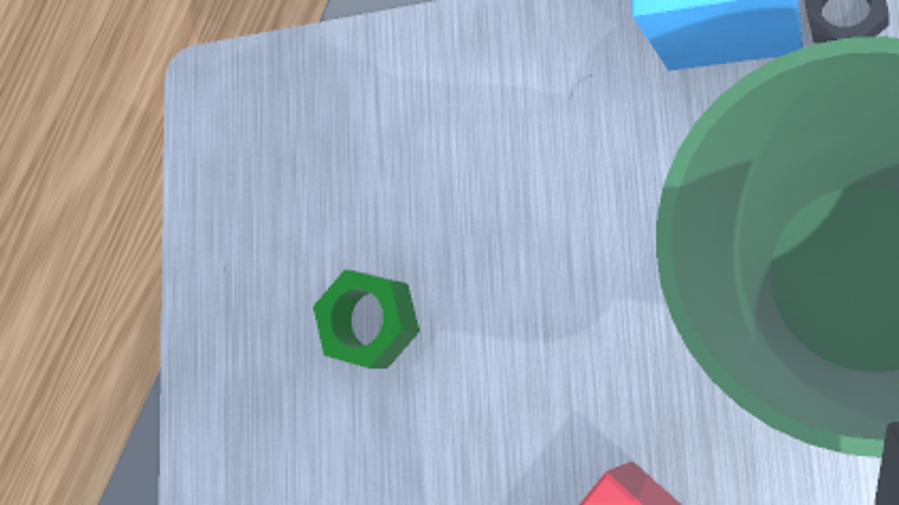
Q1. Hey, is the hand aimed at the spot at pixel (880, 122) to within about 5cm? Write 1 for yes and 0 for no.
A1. 0

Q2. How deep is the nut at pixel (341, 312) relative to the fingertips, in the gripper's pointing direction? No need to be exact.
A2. 18cm

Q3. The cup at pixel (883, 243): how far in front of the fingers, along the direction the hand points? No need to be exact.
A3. 14cm

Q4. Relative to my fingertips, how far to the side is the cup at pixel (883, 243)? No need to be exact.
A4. right: 11cm

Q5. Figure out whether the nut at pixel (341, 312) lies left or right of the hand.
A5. left

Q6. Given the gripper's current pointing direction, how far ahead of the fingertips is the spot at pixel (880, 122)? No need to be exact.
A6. 11cm

